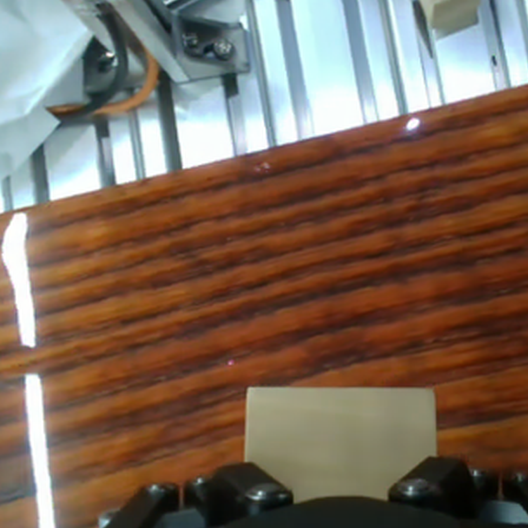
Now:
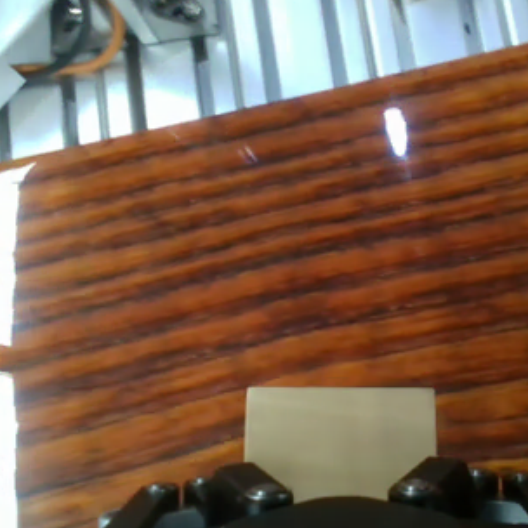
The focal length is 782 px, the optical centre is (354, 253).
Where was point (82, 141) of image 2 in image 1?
[118, 179]
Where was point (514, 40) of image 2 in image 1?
out of view
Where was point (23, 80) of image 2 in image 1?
[58, 121]
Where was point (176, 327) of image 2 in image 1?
[218, 363]
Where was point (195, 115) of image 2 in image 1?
[228, 150]
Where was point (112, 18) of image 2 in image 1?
[145, 61]
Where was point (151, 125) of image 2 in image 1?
[186, 163]
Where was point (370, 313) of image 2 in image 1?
[407, 347]
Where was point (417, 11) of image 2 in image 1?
[445, 44]
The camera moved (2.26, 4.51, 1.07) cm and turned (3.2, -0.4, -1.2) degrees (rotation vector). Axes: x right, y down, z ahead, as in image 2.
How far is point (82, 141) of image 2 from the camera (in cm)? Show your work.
Match in image 1: (118, 179)
Lens distortion: small
Without the rotation = (118, 179) rotated by (-3.2, 0.4, 1.2) degrees = (126, 218)
Parallax in y = 218 - 141 = 77 px
Pixels from centre = 218 - 253 = -35 px
Depth = (focal length * move down - pixels from centre * move ahead) / parallax = (782 * 4.51 - (-35) * 1.07) / 77 = (3526.82 - (-37.45)) / 77 = 3564.27 / 77 = 46.3 cm
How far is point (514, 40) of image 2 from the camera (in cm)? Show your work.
Match in image 1: out of view, so can't triangulate
Depth by eye ~ 45.3 cm
